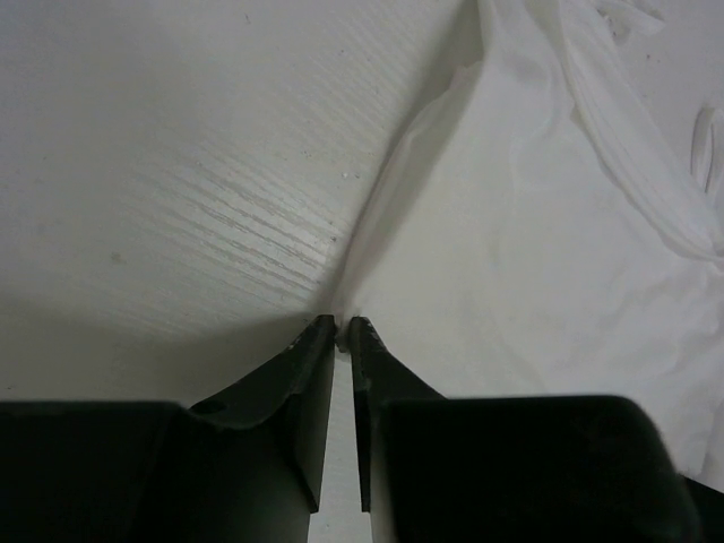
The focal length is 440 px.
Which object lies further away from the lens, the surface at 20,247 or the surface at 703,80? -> The surface at 703,80
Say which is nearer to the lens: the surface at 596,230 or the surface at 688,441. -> The surface at 596,230
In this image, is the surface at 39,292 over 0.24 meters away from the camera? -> Nope
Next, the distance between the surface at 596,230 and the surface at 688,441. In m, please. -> 0.224 meters
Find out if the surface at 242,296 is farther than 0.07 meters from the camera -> Yep
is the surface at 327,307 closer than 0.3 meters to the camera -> Yep
